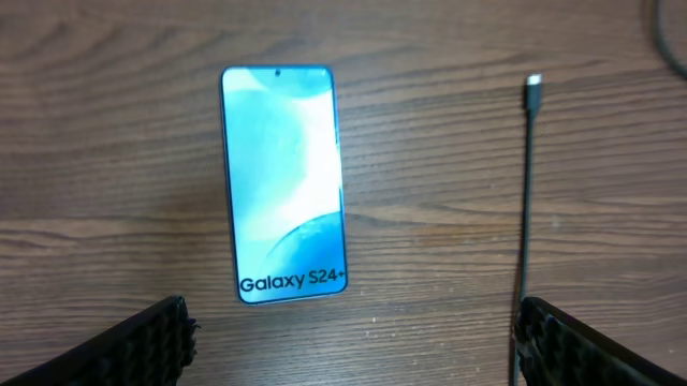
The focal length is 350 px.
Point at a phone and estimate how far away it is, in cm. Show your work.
Pixel: (282, 159)
Endpoints: (276, 67), (292, 299)
Span in pixels = √((292 - 276)² + (299 - 67)²) = 233 px
True span ≈ 15.7 cm
Distance = focal length × true span / span in pixels = 350 × 15.7 / 233 = 23.6 cm
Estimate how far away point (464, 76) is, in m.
0.27
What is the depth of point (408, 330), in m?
0.27
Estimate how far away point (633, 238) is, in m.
0.31
